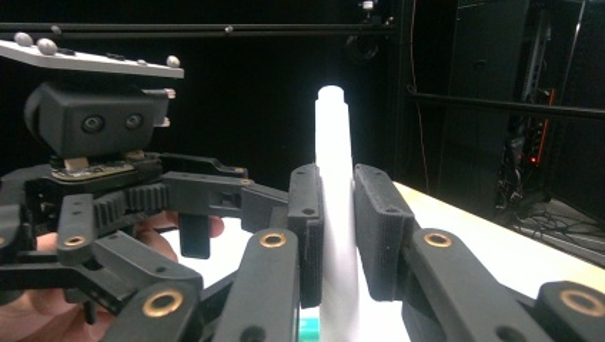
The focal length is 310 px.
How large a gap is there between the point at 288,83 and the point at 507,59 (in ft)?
3.052

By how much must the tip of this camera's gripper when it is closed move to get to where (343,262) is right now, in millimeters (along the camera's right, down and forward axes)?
(3, 20, -23)

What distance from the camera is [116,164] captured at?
6.49 inches

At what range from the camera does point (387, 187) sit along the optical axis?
0.087m

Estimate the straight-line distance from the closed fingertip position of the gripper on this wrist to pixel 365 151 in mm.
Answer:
1477

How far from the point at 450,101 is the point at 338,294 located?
1342 mm

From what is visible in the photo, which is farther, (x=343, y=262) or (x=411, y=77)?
(x=411, y=77)

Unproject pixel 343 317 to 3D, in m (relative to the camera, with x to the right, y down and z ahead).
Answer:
(0.011, 0.040, 0.085)

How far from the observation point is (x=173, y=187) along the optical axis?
6.58 inches

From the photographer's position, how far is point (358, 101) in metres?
1.464

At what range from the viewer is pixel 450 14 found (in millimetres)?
1247

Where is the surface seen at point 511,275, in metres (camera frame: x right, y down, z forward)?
(0.259, 0.131, 0.383)

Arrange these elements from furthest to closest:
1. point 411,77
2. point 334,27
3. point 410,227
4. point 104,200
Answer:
point 411,77, point 334,27, point 104,200, point 410,227

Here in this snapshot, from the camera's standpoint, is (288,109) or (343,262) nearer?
(343,262)

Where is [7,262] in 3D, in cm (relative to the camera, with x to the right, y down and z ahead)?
(-9.5, 3.0, 9.9)

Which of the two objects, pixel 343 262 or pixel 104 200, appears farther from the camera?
pixel 104 200

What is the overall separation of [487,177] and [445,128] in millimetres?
343

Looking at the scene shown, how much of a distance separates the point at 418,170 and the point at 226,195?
1.527m

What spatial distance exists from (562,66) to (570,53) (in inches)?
2.57

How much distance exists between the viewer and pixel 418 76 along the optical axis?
1427 mm

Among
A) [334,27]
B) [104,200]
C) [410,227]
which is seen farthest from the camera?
[334,27]

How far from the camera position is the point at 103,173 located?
15.2cm

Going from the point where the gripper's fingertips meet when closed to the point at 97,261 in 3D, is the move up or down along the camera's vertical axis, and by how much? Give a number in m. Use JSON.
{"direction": "down", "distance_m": 0.024}

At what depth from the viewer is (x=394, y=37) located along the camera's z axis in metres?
1.372

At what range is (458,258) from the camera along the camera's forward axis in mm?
62

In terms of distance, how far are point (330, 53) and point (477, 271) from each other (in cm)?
138.1

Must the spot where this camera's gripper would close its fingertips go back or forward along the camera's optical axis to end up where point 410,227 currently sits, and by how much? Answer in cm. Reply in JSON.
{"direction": "back", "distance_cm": 3.8}
